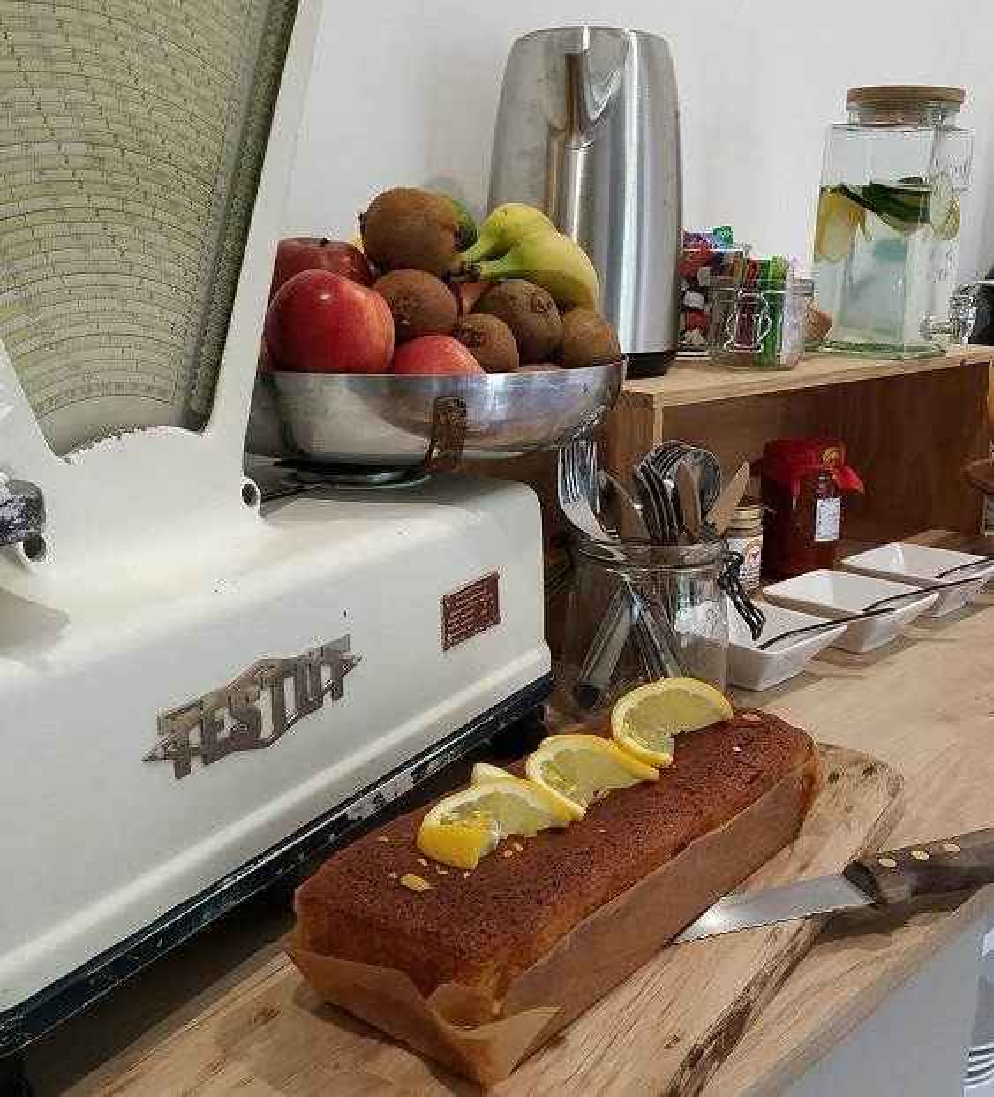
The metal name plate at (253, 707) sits 99.8 cm from the camera.
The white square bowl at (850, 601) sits 157.8 cm from the camera.
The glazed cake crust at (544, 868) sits 101.0 cm from the camera.
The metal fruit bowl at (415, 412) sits 111.6 cm from the camera.
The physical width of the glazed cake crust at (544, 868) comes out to 8.6 cm.
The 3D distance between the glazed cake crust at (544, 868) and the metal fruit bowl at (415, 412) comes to 27.3 cm.
